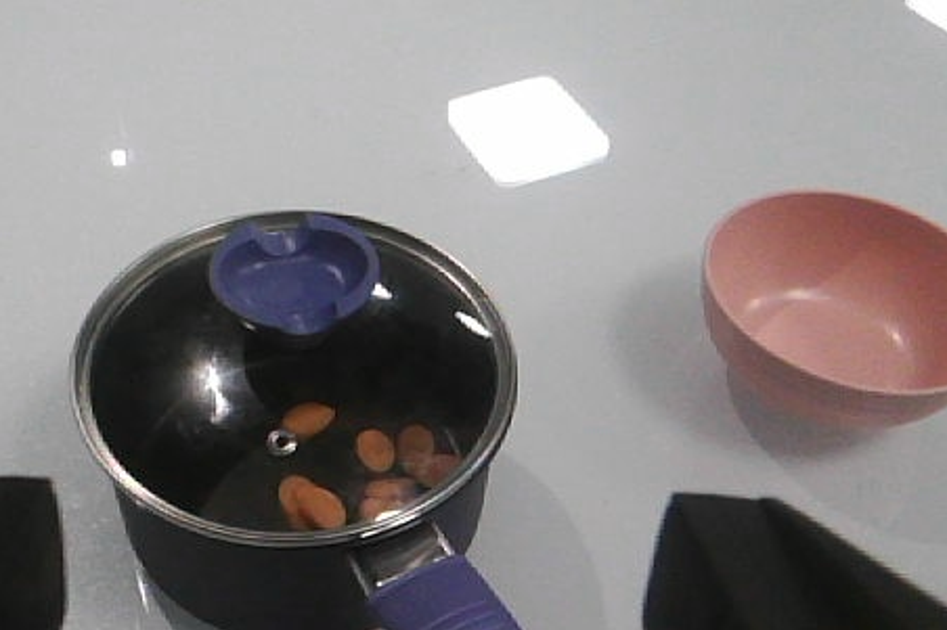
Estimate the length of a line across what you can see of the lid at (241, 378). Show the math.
Physical size ~ 16.9 cm
Edges: (76, 378), (514, 378)
Apparent size = 514 - 76 = 438 px
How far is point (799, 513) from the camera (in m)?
0.098
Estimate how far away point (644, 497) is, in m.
0.460
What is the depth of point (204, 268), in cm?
45.2
